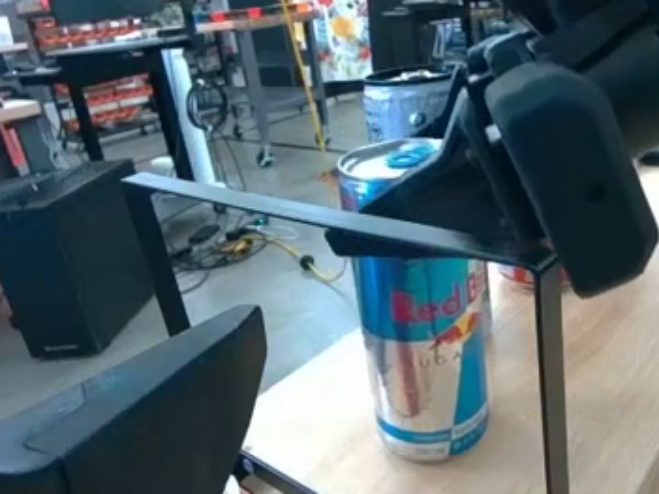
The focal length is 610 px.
**distance from camera to the surface at (x=243, y=329)? Answer in metres. Return JSON.**
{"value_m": 0.10}

**How far into the scene is the surface at (x=656, y=395), counting from the camera? Answer in metres. Return JSON.**
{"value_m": 0.27}

**The shelf at (x=658, y=376): less than 0.5m from camera? Return JSON.**
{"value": true}

**For my depth test, please say which of the surface at (x=462, y=132) and the surface at (x=12, y=51) is the farther object. Return JSON.**
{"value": "surface at (x=12, y=51)"}

